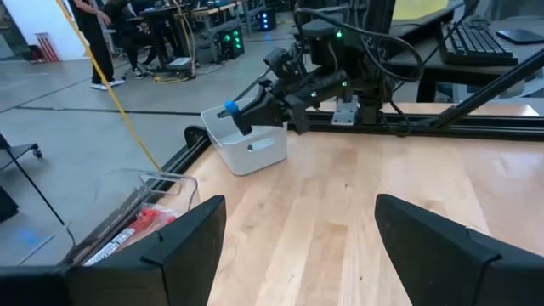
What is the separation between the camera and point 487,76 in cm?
68.0

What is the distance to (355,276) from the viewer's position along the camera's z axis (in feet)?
1.125

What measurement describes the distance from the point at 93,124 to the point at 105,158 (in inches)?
40.35

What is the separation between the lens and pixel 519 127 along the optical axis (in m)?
0.538

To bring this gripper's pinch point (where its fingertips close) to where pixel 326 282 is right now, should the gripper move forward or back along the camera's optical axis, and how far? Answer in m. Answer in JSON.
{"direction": "forward", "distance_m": 0.232}

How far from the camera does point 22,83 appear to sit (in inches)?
197.10

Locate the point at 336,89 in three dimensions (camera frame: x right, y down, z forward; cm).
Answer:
(10.4, -11.2, 46.3)

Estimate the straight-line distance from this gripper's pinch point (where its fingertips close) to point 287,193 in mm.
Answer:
384

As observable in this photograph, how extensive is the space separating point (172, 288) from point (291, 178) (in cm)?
46.4

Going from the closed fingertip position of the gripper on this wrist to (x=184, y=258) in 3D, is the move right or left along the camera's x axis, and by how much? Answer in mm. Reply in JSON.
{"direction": "left", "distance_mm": 33}

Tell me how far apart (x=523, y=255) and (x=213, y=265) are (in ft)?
0.271

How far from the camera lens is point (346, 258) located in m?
0.365

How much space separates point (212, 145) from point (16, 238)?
192.4 cm

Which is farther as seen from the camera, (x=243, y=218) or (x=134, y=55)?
(x=134, y=55)

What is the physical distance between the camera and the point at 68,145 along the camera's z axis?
2.815m

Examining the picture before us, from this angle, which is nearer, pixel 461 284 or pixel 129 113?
pixel 461 284

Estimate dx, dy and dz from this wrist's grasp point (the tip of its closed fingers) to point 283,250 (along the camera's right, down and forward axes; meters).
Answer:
(0.003, 0.115, 0.280)

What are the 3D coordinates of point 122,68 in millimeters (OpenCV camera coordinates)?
(-2802, -1621, 5057)

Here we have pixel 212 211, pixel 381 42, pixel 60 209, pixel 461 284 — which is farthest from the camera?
pixel 60 209

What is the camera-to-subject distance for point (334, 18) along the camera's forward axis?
425mm

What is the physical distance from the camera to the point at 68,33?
5.361 meters

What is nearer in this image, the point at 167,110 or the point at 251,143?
the point at 251,143

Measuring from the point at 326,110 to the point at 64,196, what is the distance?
7.310 ft

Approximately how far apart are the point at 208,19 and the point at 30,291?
5.265m

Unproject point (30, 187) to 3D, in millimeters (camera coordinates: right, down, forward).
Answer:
(-1998, 257, 2230)

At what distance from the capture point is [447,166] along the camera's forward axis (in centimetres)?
49.4

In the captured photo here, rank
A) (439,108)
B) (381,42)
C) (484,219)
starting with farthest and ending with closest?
(439,108), (381,42), (484,219)
